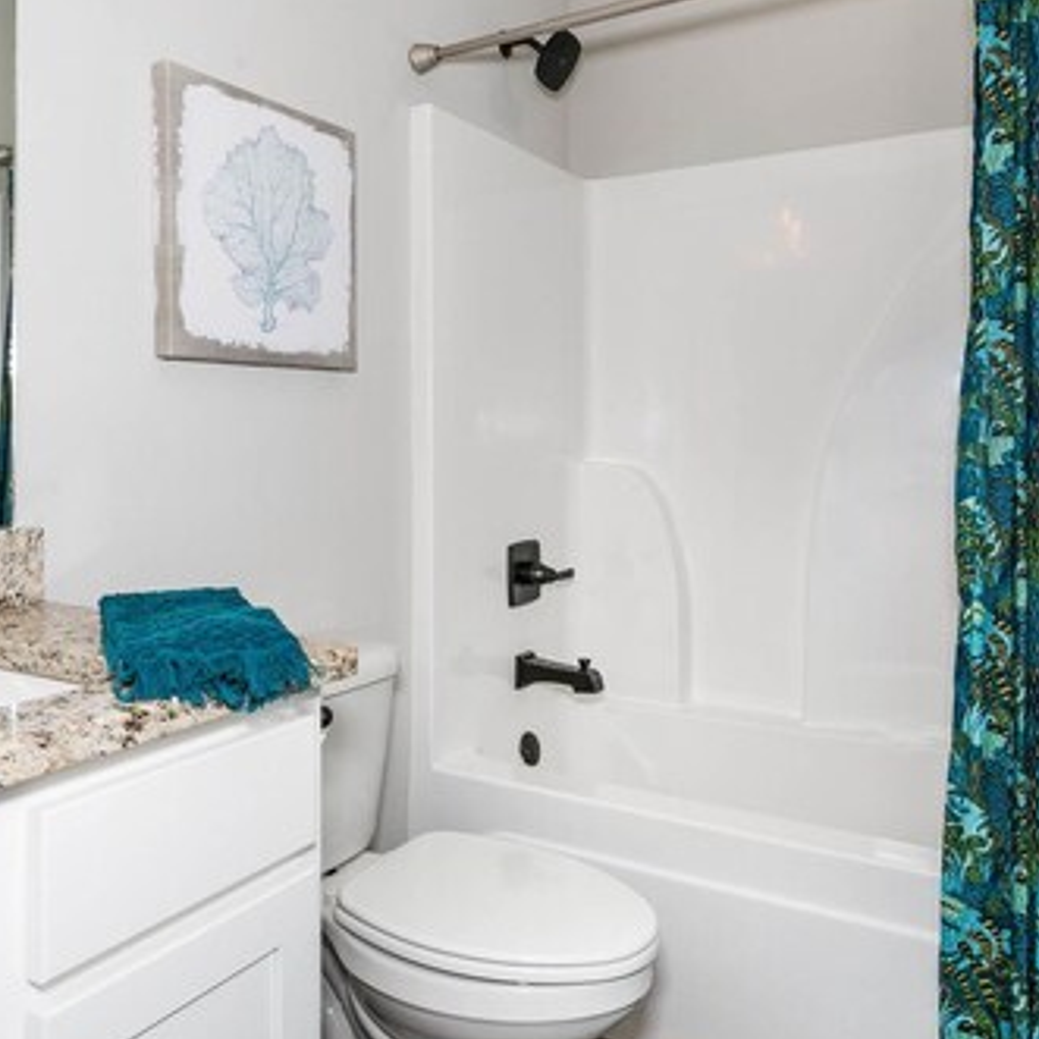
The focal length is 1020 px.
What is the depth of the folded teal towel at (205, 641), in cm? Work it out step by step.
Edges: (101, 650), (305, 650)
Real span ≈ 21.0 cm
Apparent span = 305 - 101 = 204 px
Distance = focal length · real span / apparent span = 1020 · 21.0 / 204 = 105.0 cm
